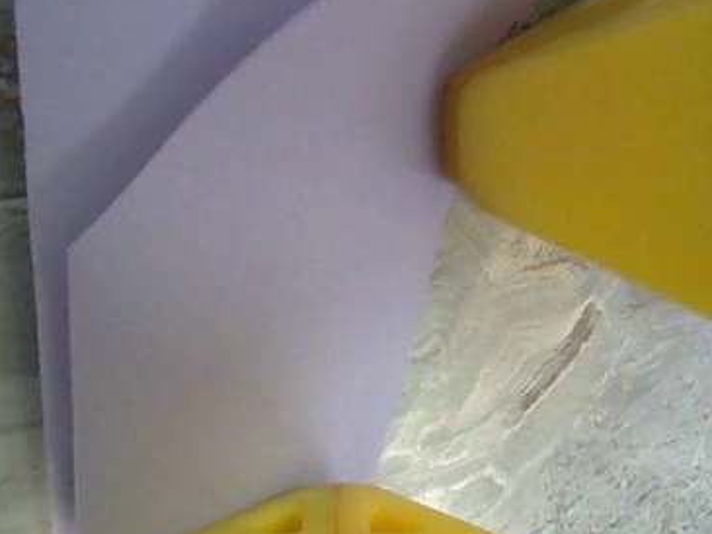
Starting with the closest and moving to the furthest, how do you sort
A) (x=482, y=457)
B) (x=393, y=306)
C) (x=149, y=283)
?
(x=149, y=283), (x=393, y=306), (x=482, y=457)

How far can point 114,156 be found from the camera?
0.065m

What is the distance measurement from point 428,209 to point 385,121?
14mm

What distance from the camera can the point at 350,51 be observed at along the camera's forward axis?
80 millimetres

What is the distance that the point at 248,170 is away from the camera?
2.91 inches

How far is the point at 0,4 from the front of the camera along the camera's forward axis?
5.9 centimetres

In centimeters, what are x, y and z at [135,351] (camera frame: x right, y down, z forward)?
(-2.0, 0.8, 7.0)

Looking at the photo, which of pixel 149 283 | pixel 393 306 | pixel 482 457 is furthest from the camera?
pixel 482 457

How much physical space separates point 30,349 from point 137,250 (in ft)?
0.042

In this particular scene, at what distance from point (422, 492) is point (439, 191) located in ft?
0.142

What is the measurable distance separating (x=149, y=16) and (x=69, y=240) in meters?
0.021

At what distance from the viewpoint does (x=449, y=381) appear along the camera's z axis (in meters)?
0.109

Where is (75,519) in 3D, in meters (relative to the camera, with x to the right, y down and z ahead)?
(-0.027, 0.024, 0.072)

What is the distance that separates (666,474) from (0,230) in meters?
0.149

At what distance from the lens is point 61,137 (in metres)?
0.063

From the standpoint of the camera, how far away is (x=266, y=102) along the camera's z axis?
0.074 metres

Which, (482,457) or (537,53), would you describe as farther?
(482,457)

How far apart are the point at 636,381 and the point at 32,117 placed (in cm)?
12.4

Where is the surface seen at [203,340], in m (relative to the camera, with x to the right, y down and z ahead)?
(-0.015, 0.007, 0.074)

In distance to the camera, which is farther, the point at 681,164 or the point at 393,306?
the point at 393,306

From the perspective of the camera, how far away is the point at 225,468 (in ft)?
0.259

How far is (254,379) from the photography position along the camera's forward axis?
7.9 centimetres

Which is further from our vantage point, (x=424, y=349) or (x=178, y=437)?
(x=424, y=349)
